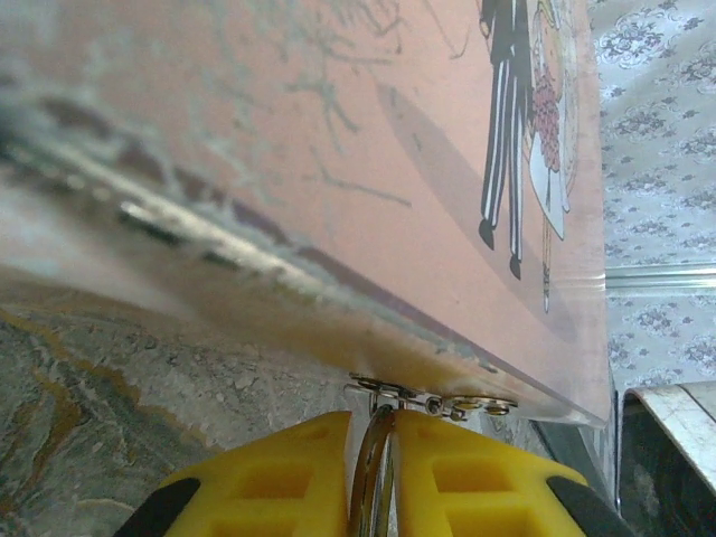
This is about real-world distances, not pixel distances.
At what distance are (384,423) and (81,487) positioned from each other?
0.227 feet

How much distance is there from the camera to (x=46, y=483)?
0.09 m

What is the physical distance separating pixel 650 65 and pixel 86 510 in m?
0.53

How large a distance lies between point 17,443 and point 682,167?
0.64m

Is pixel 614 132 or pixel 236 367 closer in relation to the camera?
pixel 236 367

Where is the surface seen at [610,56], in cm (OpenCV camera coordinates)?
(24.6, -20.5, 41.9)

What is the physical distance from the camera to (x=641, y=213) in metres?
0.60

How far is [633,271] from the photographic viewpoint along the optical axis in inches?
28.63

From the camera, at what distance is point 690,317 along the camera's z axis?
0.68 m

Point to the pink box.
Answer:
[370,123]

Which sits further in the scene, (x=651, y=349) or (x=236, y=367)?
(x=651, y=349)

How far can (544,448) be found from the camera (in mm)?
431

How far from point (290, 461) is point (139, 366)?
0.189 feet

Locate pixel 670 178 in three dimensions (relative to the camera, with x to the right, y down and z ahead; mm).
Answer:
(387, -111, 533)

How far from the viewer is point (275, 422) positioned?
146 millimetres

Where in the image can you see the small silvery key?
(394, 393)

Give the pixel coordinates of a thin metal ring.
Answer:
(373, 476)

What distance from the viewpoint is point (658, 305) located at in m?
0.70

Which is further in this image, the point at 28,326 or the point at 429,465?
the point at 28,326

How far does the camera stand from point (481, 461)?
2.70 inches
